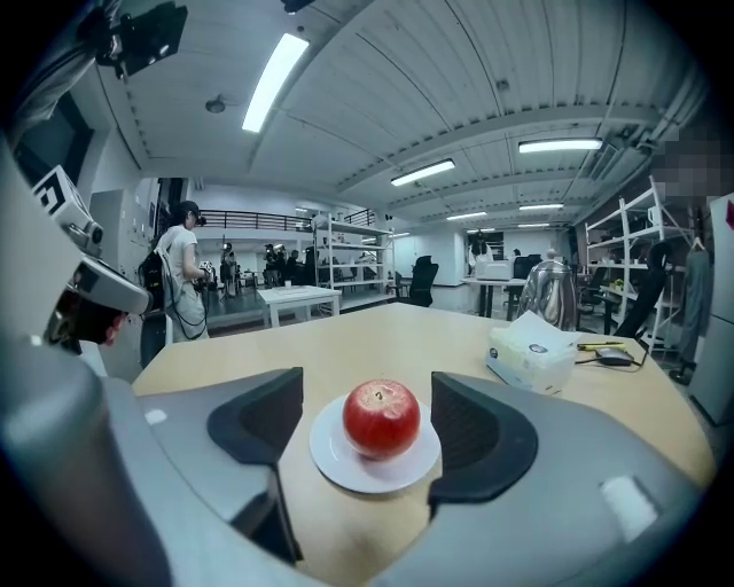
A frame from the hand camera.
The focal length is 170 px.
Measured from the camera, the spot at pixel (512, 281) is 182 cm away.
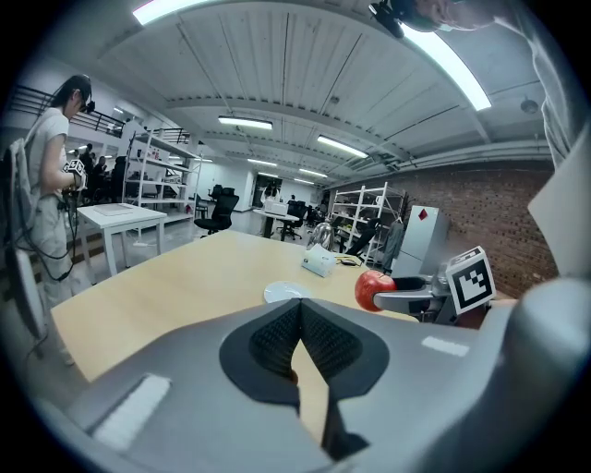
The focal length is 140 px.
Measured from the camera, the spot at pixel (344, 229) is 427 cm away.
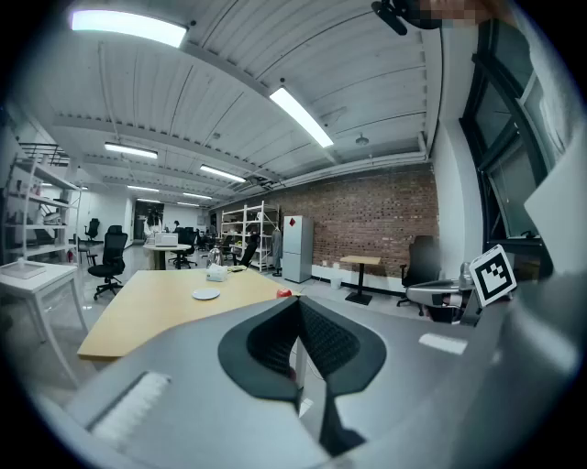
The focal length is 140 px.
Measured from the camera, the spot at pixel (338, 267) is 294 cm away.
